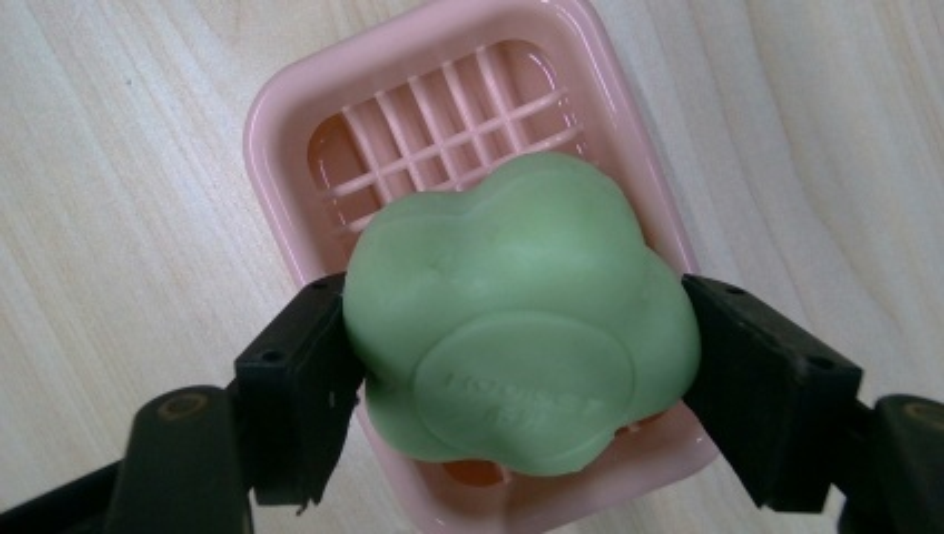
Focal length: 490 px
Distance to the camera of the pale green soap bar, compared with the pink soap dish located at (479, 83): closer.
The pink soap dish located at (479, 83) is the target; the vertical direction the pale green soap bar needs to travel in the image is up.
